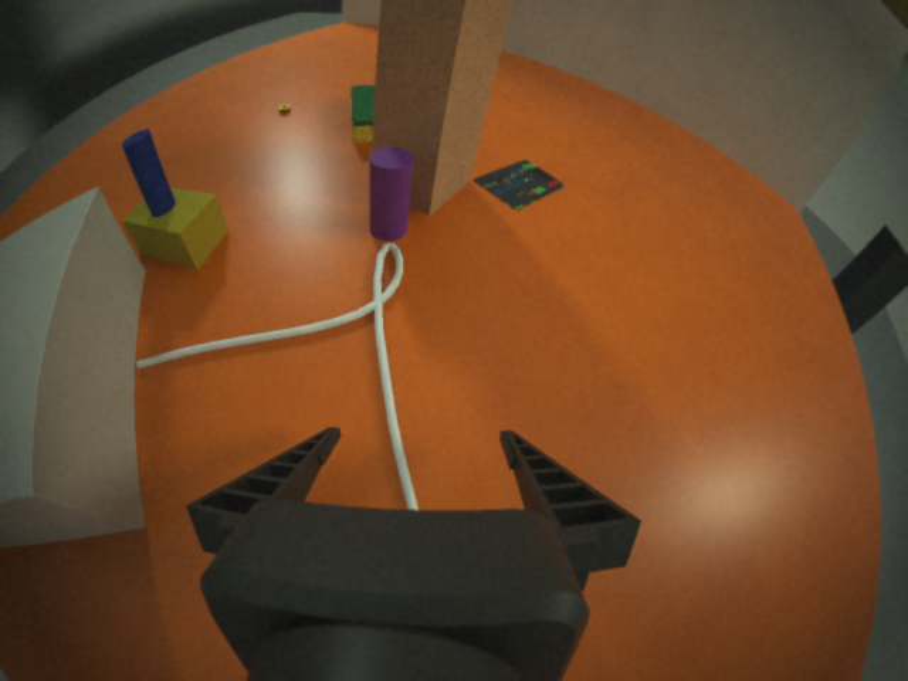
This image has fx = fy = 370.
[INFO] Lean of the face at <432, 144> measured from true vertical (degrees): 1
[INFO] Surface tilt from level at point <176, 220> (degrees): 0
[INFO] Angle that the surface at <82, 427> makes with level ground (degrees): 90
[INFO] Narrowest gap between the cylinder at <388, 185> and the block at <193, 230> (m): 0.115
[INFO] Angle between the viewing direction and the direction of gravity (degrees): 33
